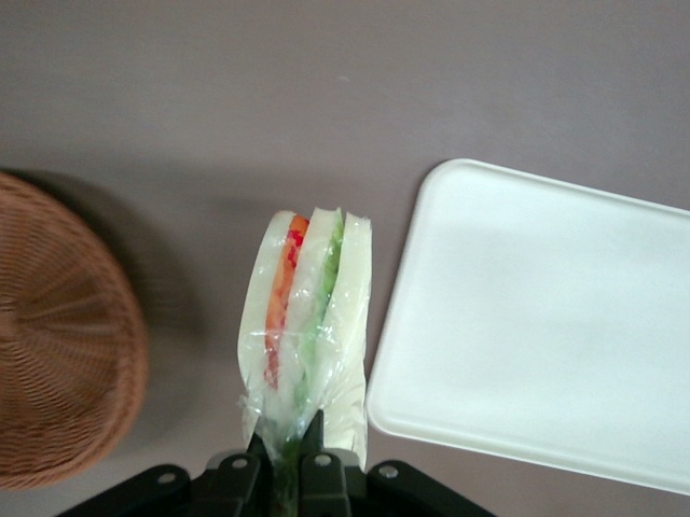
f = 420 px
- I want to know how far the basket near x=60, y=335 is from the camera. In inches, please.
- Its depth is about 14.9 inches.
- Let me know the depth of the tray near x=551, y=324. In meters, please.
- Maybe 0.379 meters.
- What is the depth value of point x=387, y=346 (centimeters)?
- It's 38.7 centimeters away.
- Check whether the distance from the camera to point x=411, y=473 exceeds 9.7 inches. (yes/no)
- No.
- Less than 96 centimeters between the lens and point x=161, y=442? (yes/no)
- Yes.
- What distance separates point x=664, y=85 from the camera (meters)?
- The camera is 0.327 meters from point x=664, y=85.
